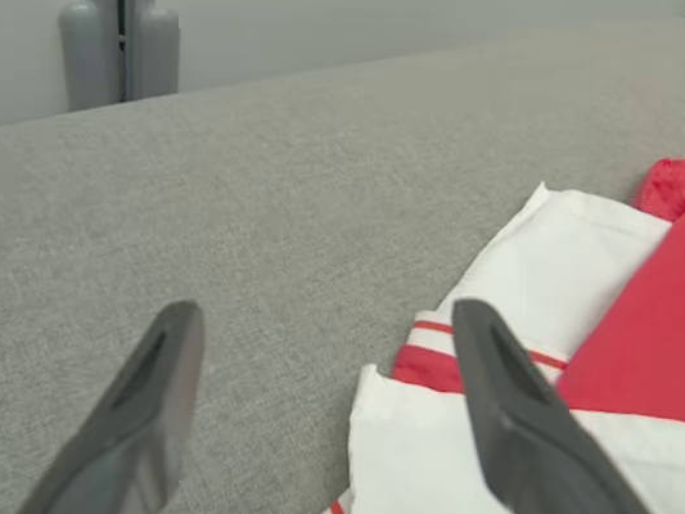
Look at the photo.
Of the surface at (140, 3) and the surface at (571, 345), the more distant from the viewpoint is the surface at (140, 3).
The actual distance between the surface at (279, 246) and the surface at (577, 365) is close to 13 centimeters.
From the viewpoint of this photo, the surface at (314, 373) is 23 centimeters away.
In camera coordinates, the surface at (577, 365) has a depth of 24 centimeters.
